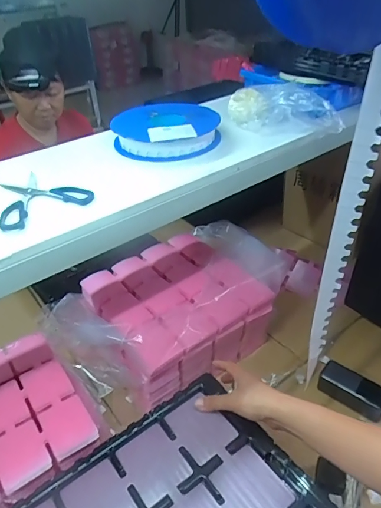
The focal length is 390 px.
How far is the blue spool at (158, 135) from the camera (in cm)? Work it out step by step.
Edge pixels: (109, 124), (219, 124)
True span: about 20.6 cm
Apparent span = 219 - 109 = 110 px
Distance from the camera = focal length * true span / apparent span = 390 * 20.6 / 110 = 73.0 cm
